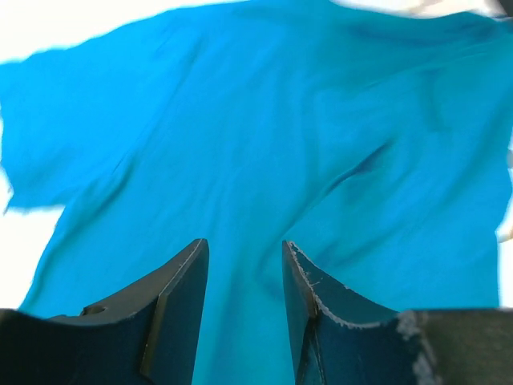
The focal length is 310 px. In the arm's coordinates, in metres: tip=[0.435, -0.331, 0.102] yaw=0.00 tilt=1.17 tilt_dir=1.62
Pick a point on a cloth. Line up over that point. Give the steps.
Cloth: at (341, 131)
Spot straight below the gripper: (262, 265)
Offset right in the picture ≈ 0.064 m
Offset up in the picture ≈ 0.104 m
Picture right, in the arm's axes = (cos(yaw), sin(yaw)) = (cos(0.00), sin(0.00)) = (1.000, 0.000)
Picture up, in the arm's axes = (-sin(yaw), cos(yaw)) = (0.000, 1.000)
Move = offset right * picture right + offset up * picture up = 0.064 * (1.000, 0.000) + 0.104 * (0.000, 1.000) = (0.064, 0.104) m
New position = tip + move = (0.435, -0.331) + (0.064, 0.104) = (0.499, -0.227) m
Distance to move = sqrt(0.064^2 + 0.104^2) = 0.122 m
Already lined up (within 0.02 m)? 0.122 >= 0.02, so no
